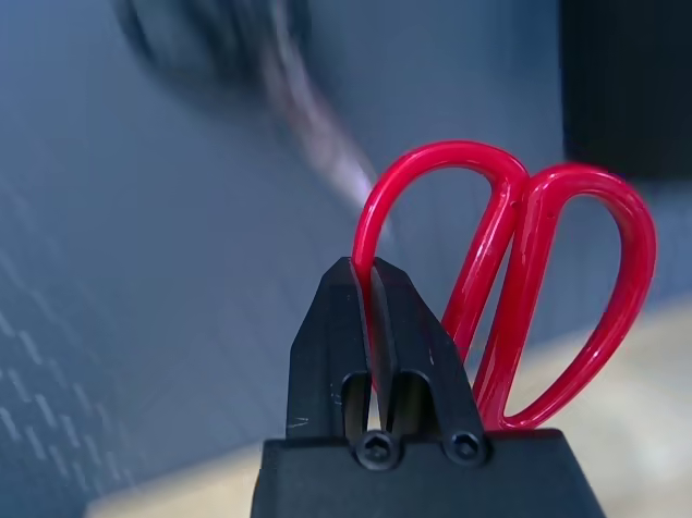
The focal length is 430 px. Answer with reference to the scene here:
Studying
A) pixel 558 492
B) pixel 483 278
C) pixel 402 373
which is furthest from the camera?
pixel 483 278

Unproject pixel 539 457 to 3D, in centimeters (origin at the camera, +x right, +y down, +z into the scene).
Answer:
(2.9, 3.0, 6.5)

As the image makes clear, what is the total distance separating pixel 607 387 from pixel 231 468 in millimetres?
293

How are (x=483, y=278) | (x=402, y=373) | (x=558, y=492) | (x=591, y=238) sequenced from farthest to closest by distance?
(x=591, y=238), (x=483, y=278), (x=402, y=373), (x=558, y=492)

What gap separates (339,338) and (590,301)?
0.773 feet

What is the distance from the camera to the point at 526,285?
12.2 centimetres

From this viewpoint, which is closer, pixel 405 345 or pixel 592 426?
pixel 405 345

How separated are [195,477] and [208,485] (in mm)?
12

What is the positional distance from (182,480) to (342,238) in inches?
9.10

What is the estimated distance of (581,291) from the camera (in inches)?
10.41

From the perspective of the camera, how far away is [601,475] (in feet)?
0.94

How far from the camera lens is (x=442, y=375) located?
0.270ft

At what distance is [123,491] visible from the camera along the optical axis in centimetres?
33.4

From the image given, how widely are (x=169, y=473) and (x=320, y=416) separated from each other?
323mm

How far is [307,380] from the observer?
0.08 meters

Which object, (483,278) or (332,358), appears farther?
(483,278)

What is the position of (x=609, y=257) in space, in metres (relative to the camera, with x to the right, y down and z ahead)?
(0.156, -0.001, 0.254)

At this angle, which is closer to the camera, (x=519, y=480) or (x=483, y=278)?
(x=519, y=480)

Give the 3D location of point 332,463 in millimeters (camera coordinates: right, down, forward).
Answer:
(-2, 30, 63)

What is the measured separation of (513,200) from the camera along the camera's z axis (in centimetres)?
12.3

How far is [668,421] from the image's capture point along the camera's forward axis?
0.974ft

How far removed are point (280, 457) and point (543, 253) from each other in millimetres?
92

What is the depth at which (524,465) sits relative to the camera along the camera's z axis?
6.4 cm
